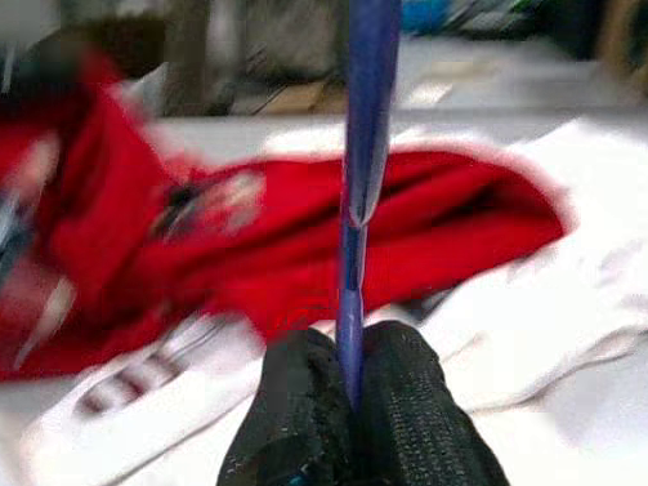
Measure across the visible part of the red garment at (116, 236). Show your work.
Physical span: about 14.8 cm
Opposite edges: (90, 80), (135, 347)
Span in the image = sqrt((135 - 90)^2 + (347 - 80)^2) = 271 px
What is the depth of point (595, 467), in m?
0.222
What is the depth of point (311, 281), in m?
0.283
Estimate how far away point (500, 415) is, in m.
0.236
